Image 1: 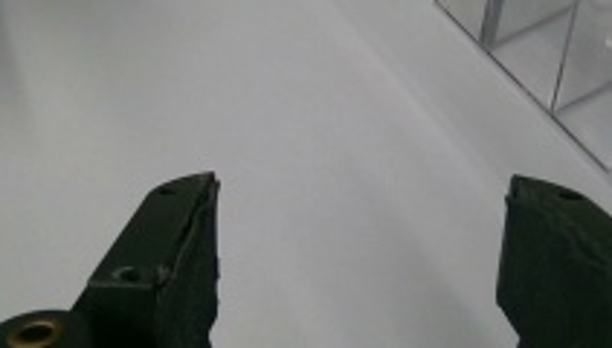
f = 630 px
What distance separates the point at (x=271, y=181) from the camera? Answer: 9.5 inches
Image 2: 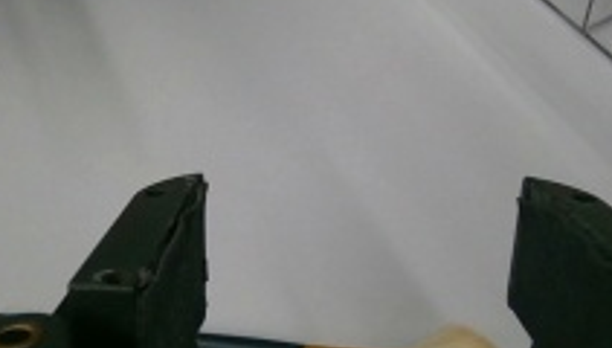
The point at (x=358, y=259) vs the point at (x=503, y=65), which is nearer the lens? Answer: The point at (x=358, y=259)
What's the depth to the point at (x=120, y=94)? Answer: 10.3 inches
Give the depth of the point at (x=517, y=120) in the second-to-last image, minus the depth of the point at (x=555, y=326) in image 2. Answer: 5.9 inches
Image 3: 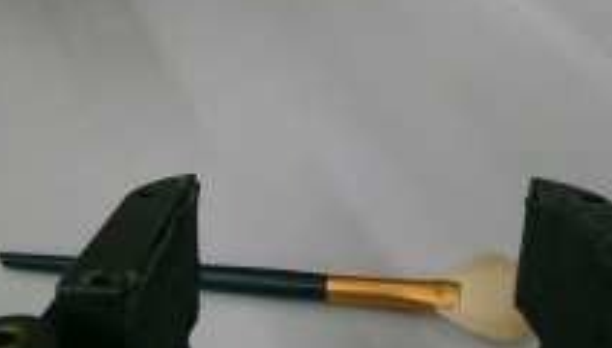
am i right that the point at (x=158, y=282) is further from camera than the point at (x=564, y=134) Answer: No
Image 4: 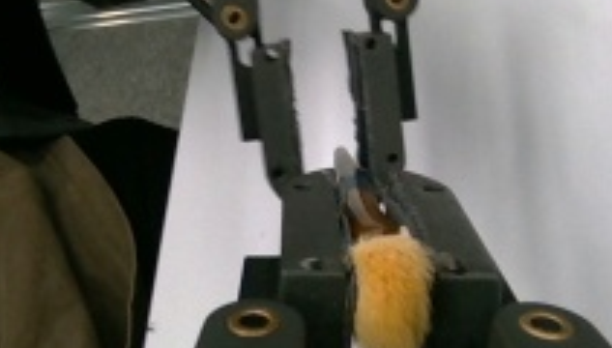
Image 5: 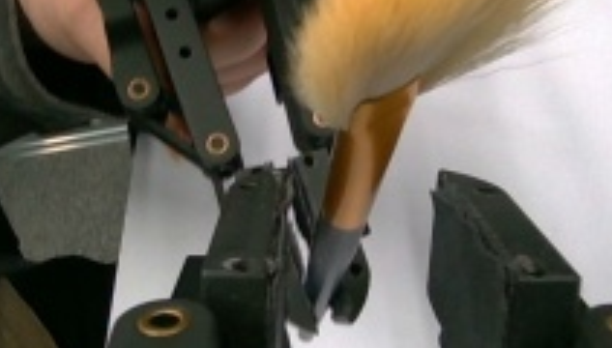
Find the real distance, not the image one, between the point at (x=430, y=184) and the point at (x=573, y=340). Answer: 9.0 inches
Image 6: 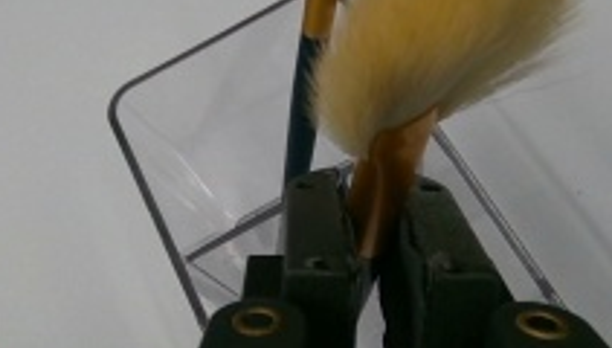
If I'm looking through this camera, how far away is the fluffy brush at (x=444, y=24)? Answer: 3.2 inches
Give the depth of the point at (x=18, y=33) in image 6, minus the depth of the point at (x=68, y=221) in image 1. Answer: 1.5 inches
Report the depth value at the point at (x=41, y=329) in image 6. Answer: 9.2 inches
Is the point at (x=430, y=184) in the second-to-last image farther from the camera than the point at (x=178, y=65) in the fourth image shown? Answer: No
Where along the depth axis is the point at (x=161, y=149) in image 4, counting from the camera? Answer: 16.0 inches
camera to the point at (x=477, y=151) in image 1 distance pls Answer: 9.2 inches
